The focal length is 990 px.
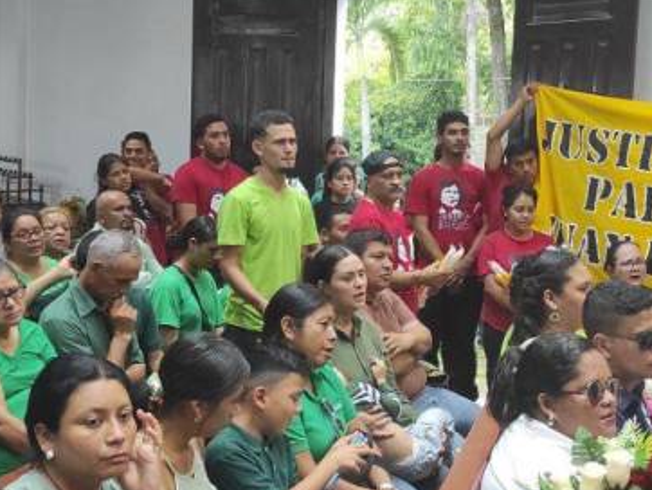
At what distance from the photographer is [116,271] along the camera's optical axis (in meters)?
3.73

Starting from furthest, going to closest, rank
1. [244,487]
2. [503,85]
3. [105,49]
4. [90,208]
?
1. [105,49]
2. [503,85]
3. [90,208]
4. [244,487]

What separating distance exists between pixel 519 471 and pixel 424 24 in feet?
21.3

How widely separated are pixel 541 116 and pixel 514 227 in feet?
3.18

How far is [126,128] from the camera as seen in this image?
923cm

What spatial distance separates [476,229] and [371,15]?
3.12 metres

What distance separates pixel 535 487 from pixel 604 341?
0.94m

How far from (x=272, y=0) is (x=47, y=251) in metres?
3.23

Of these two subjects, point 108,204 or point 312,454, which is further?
point 108,204

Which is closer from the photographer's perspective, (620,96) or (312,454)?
(312,454)

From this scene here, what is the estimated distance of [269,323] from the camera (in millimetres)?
3303

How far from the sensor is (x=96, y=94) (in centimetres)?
948

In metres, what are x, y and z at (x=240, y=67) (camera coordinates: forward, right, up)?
(7.72, -0.66, 1.38)

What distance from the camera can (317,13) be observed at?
24.6 ft

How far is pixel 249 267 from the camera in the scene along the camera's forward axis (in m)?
4.44

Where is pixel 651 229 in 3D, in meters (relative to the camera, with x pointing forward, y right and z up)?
(5.07, 1.69, 0.08)

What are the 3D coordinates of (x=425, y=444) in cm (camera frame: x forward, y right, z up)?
(355, 36, -71)

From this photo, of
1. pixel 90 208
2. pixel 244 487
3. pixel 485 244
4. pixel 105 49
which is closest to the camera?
pixel 244 487

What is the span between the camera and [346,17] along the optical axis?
25.2ft

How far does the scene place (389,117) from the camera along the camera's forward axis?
27.9 feet

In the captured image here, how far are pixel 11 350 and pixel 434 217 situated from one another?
2.83m

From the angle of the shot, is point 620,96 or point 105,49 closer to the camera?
point 620,96

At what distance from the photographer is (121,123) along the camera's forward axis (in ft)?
30.4
